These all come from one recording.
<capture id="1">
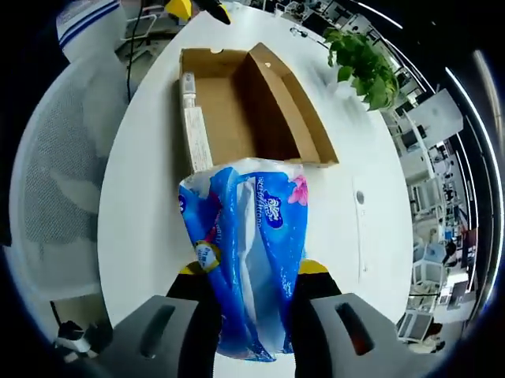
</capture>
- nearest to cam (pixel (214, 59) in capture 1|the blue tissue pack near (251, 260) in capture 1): the blue tissue pack near (251, 260) in capture 1
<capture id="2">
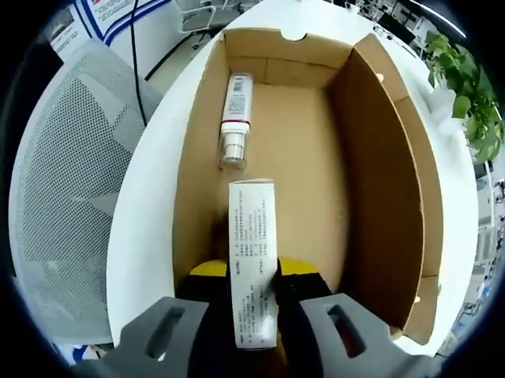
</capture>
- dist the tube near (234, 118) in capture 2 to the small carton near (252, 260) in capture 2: 125 millimetres
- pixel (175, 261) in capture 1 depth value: 214 millimetres
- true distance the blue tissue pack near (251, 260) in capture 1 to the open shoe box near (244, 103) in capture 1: 356 millimetres
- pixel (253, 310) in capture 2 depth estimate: 76 millimetres
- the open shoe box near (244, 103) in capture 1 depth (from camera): 347 millimetres
